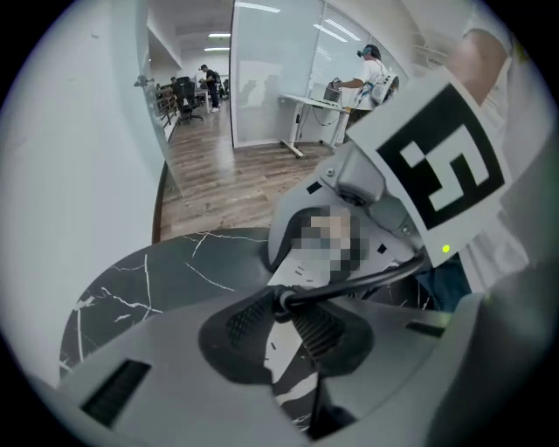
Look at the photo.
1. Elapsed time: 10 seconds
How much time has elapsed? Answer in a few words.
10 seconds
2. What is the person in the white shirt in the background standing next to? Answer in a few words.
A white desk
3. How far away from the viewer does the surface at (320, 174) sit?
80 mm
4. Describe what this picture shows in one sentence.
A wide-angle view from a grey gripper with a black-and-white square marker beside it, over a dark marble-patterned table, with people and desks in an office-like room behind.
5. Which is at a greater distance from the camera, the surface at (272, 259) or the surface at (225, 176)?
the surface at (225, 176)
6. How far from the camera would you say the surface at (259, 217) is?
1111 mm
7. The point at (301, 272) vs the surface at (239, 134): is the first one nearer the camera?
yes
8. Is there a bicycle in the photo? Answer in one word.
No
